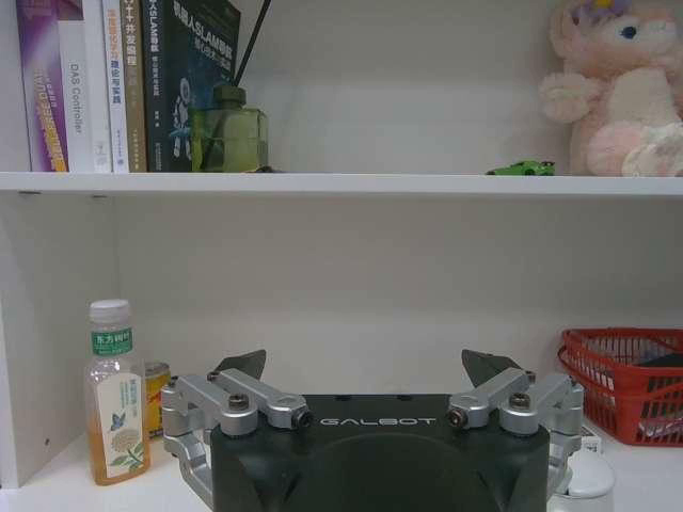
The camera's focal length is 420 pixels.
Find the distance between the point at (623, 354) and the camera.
0.694m
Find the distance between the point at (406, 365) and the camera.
0.706m
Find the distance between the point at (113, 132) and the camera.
0.472m
